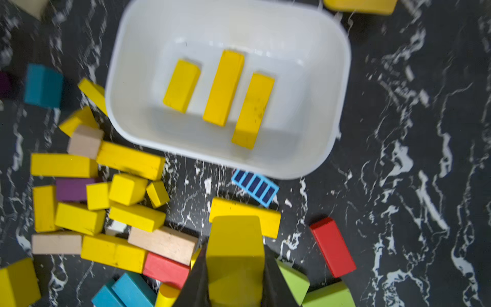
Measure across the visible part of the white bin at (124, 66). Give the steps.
Real size ≈ 24.7 cm
Edge pixels: (112, 54), (343, 103)
Size in the image = sqrt((343 - 112)^2 + (103 - 54)^2) = 236 px
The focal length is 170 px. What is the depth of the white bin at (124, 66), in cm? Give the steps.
Distance = focal length * real size / size in the image = 170 * 24.7 / 236 = 17.8 cm
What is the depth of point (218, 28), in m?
0.218
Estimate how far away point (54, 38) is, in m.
0.266
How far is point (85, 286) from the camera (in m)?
0.249
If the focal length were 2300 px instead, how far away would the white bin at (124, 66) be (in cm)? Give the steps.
Distance = focal length * real size / size in the image = 2300 * 24.7 / 236 = 240.7 cm
